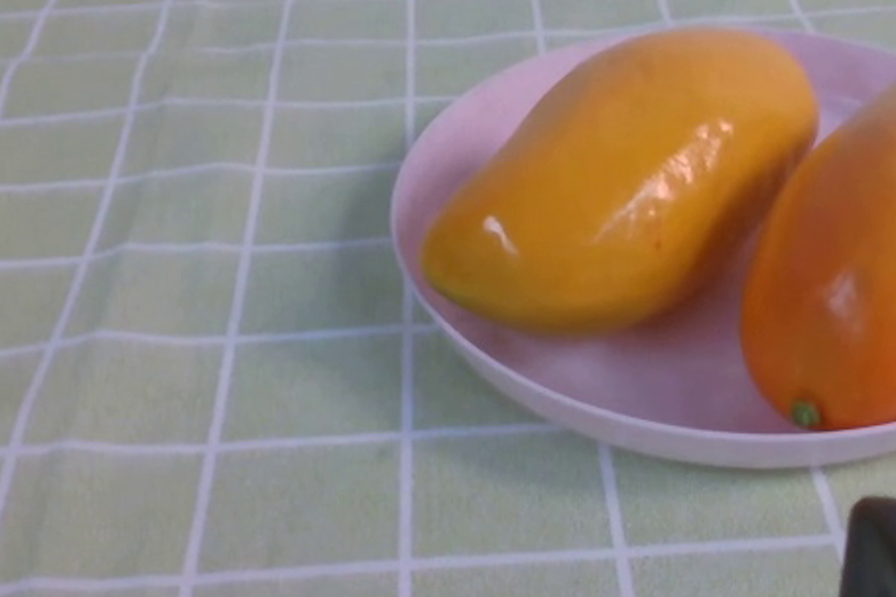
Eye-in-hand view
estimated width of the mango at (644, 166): 6.3 centimetres
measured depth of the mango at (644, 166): 27.7 centimetres
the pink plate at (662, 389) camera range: 29.0 centimetres
